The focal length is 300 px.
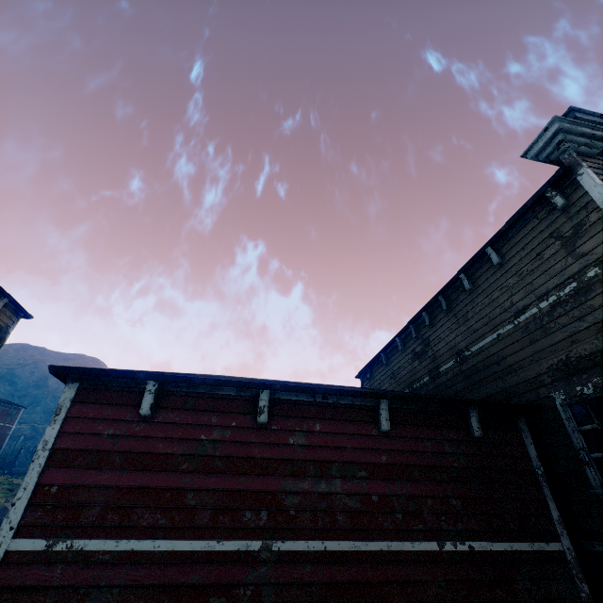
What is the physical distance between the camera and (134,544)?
12.5 ft

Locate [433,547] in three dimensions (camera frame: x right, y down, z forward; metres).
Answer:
(1.94, 3.61, 4.41)

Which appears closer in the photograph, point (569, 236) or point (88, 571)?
point (88, 571)

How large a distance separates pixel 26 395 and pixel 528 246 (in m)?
80.8

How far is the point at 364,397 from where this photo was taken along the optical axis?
525 centimetres

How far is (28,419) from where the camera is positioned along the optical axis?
5378 cm

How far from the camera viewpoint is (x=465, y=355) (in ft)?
27.2

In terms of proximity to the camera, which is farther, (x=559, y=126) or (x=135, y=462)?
(x=559, y=126)

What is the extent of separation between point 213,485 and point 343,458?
6.59 ft

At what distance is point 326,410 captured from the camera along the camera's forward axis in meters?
5.23

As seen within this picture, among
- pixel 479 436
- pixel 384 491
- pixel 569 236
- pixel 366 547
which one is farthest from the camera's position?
pixel 569 236

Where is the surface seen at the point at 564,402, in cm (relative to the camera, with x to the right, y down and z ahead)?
(490, 189, 561)

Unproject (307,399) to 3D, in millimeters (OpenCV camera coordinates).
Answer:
(106, 1694, 5238)

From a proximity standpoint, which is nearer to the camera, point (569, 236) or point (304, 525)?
point (304, 525)

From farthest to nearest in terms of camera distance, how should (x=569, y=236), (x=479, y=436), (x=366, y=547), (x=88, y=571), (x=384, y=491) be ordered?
(x=569, y=236) → (x=479, y=436) → (x=384, y=491) → (x=366, y=547) → (x=88, y=571)

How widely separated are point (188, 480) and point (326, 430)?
2.19 meters

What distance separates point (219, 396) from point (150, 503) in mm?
1629

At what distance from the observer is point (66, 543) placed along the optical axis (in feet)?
12.1

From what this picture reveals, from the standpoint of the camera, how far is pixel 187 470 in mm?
4344

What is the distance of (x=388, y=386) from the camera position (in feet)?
41.1

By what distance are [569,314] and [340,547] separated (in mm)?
5764

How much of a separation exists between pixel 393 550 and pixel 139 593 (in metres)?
3.32

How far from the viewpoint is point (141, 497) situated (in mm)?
4090
